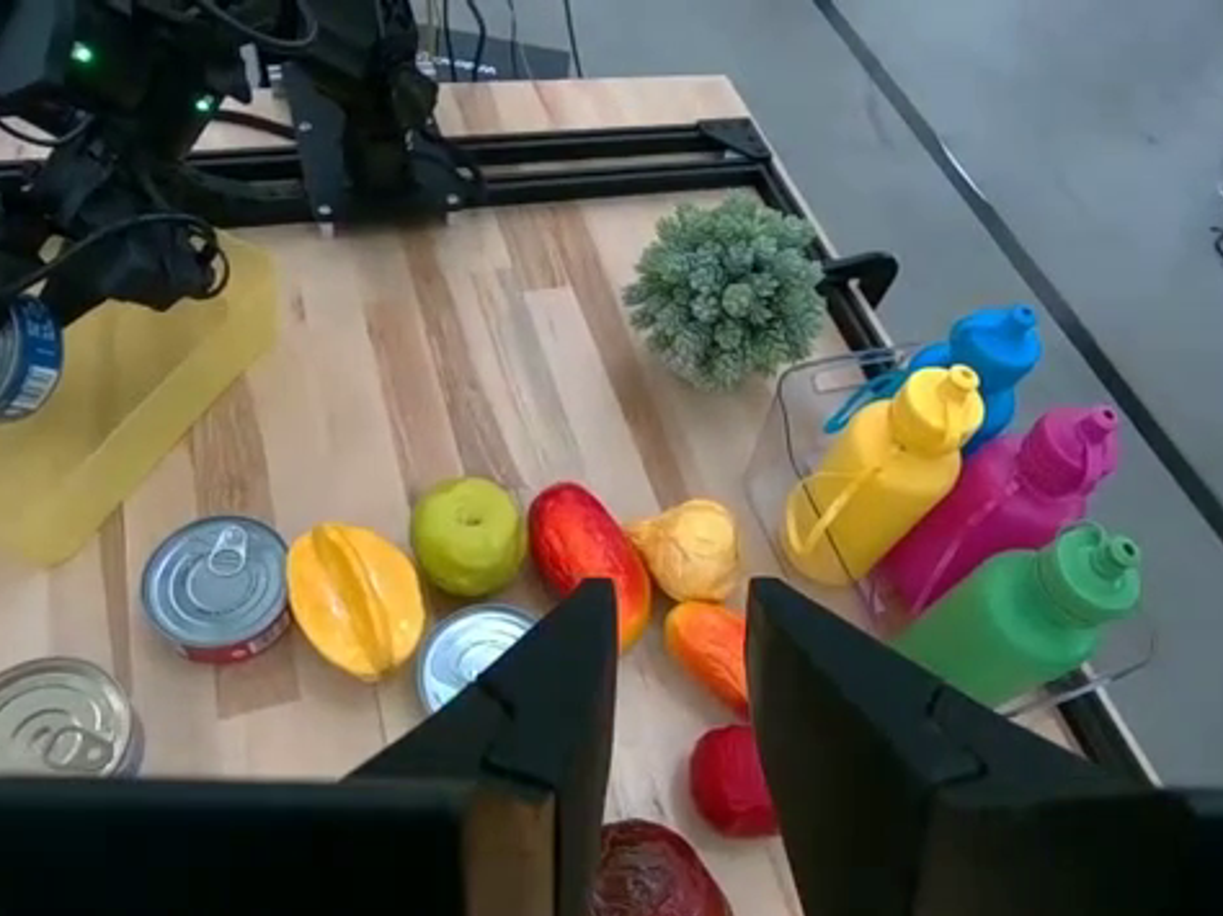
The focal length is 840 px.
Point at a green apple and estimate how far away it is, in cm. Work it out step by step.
Pixel: (465, 514)
Edge pixels: (468, 478), (468, 594)
Apparent span = 594 - 478 = 116 px
Real span ~ 7.2 cm
Depth = focal length * real span / apparent span = 840 * 7.2 / 116 = 52.1 cm
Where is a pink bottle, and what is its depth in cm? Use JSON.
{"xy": [1028, 481], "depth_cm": 49.1}
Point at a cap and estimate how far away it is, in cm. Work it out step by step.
Pixel: (937, 414)
Edge pixels: (892, 419), (981, 404)
Apparent span = sqrt((981 - 892)**2 + (419 - 404)**2) = 90 px
Real span ~ 4.9 cm
Depth = focal length * real span / apparent span = 840 * 4.9 / 90 = 45.7 cm
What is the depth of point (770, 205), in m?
0.820
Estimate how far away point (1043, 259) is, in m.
2.302
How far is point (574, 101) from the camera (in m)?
0.858
